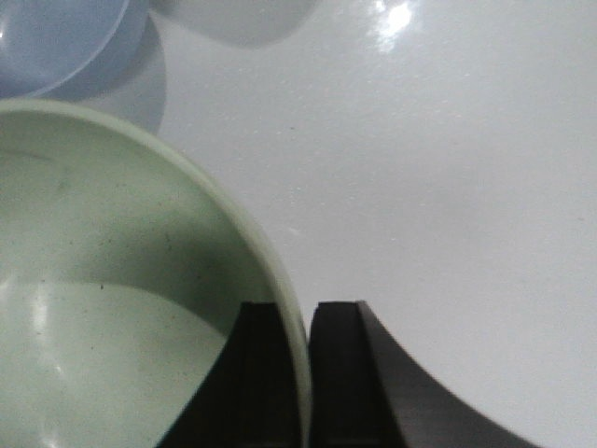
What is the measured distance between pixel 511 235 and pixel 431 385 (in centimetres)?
17.8

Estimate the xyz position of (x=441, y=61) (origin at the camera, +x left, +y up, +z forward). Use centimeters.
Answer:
(-8.0, 8.3, 25.2)

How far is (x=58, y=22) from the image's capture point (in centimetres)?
27.7

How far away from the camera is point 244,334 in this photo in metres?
0.10

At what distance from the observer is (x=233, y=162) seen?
0.838ft

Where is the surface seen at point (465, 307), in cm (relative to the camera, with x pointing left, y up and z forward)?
(-8.6, -4.8, 23.4)

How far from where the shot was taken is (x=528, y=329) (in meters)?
0.23

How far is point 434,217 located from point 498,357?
0.08m

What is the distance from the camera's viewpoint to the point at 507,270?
0.768 ft

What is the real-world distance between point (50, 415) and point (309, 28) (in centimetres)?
22.2

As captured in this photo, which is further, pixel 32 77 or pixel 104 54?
pixel 32 77

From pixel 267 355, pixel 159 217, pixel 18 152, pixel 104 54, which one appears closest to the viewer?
pixel 267 355

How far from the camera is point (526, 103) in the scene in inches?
9.61

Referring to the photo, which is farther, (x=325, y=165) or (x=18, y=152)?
(x=325, y=165)

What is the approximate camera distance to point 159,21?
27.1 cm

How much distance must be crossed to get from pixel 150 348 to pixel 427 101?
0.19 m

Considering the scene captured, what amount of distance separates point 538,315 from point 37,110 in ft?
0.76

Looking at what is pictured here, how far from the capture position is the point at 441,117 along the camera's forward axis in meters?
0.25

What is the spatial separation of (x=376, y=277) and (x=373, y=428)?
16.6 centimetres

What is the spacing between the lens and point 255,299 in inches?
5.97

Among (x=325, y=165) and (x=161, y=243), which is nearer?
(x=161, y=243)

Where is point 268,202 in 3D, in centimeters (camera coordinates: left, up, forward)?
(1.5, 0.6, 25.1)

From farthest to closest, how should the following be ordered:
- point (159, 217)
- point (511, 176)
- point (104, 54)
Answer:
point (511, 176)
point (104, 54)
point (159, 217)
